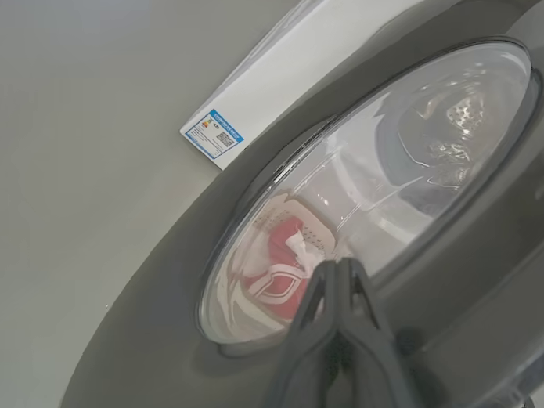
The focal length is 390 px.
Check which of the spot at pixel x=252, y=86 and the spot at pixel x=64, y=77 is farther from the camera.
A) the spot at pixel x=64, y=77
B) the spot at pixel x=252, y=86
A)
How far away does the spot at pixel x=65, y=44 sit from the point where this was shot?
A) 38.0 cm
B) 65.3 cm
B)
How much distance lies between the spot at pixel x=335, y=47 and the spot at pixel x=65, y=44, point to point?
A) 89.9 cm
B) 45.0 cm
C) 179.9 cm
B)
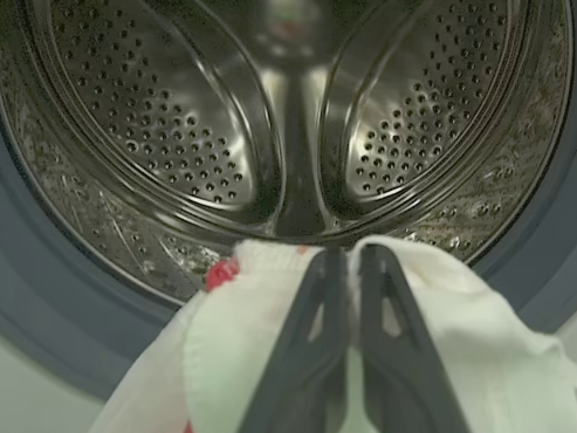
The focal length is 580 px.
Check which of the spot at pixel x=14, y=318 and the spot at pixel x=194, y=149 is farther from the camera.
A) the spot at pixel x=14, y=318
B) the spot at pixel x=194, y=149
B)
How far away does the spot at pixel x=535, y=265 sit from the point where this was shot?
A) 98.8 cm
B) 64.5 cm
C) 27.5 cm
D) 42.1 cm
C)
How much distance lies between the spot at pixel x=194, y=149 and the spot at pixel x=38, y=329, point to point?
A) 16.2 cm
B) 4.6 cm
C) 8.7 cm
D) 30.2 cm
D)
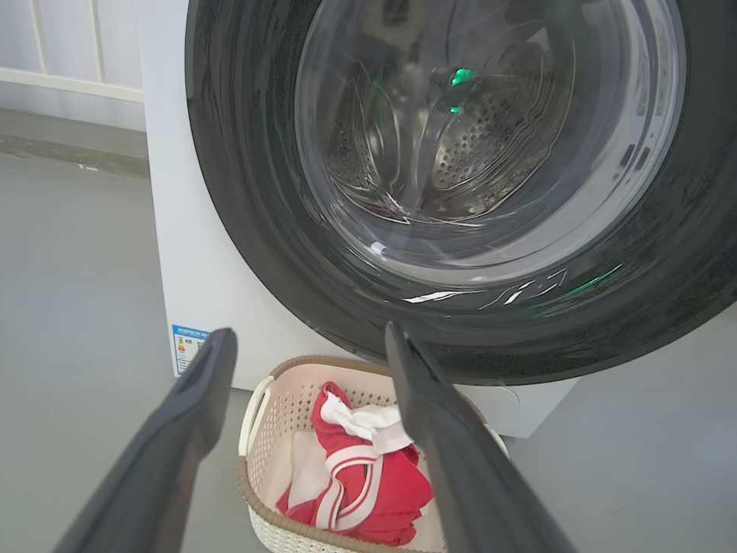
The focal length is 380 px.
Check which of the spot at pixel x=375, y=64 and the spot at pixel x=672, y=418 is farther from the camera.
A) the spot at pixel x=375, y=64
B) the spot at pixel x=672, y=418
B)
How far away does the spot at pixel x=25, y=167 sit from the point where this was shot?
A) 93.7 cm
B) 46.4 cm
C) 382.4 cm
D) 189.2 cm
A)
How much distance lies between the spot at pixel x=20, y=521 and the spot at pixel x=25, y=167, point to point?
A) 221.7 cm
B) 102.1 cm
C) 481.3 cm
D) 1045.3 cm
B)
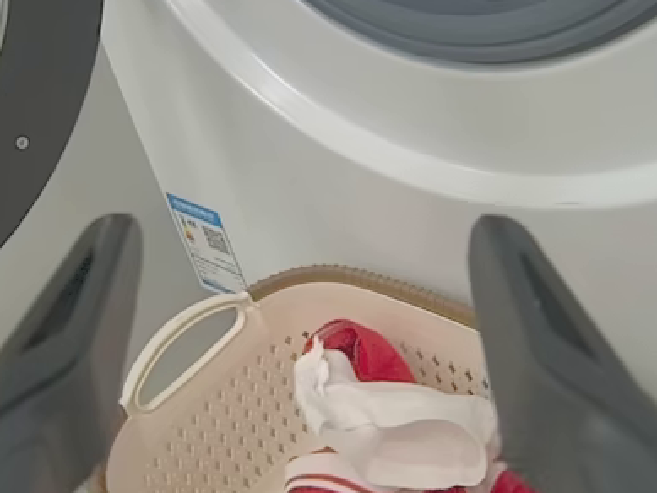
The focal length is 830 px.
Check which of the spot at pixel x=566, y=173 and the spot at pixel x=259, y=443 is farther from the camera.
A) the spot at pixel x=259, y=443
B) the spot at pixel x=566, y=173
A)
How far away does the spot at pixel x=477, y=412 sit from the point where this was shot?
A) 12.2 cm
B) 45.4 cm
C) 6.3 cm
D) 23.5 cm
B)
How much distance lies between the spot at pixel x=610, y=71 and the spot at pixel x=259, y=443, point to point?
A) 22.4 cm
B) 34.0 cm
C) 51.5 cm
B)
